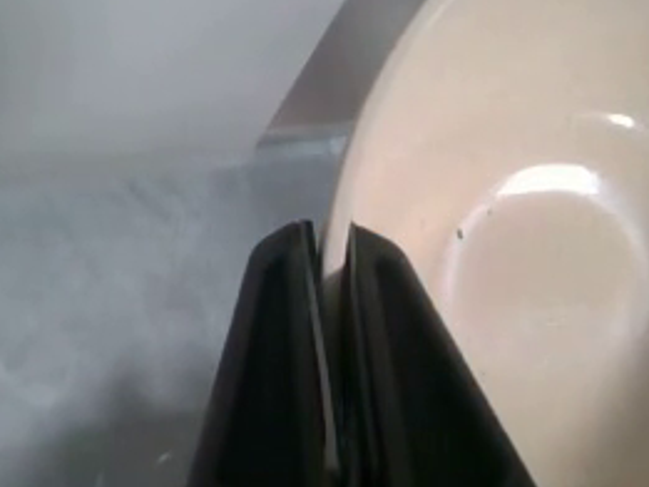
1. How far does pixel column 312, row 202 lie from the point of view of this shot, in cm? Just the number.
87.1
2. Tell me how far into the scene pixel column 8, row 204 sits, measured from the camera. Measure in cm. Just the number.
76.4
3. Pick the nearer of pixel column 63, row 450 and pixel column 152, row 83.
pixel column 152, row 83
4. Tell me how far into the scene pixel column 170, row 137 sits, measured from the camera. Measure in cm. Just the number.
65.3
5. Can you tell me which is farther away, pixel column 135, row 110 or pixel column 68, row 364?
pixel column 68, row 364
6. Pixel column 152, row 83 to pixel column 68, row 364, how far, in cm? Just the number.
33.3
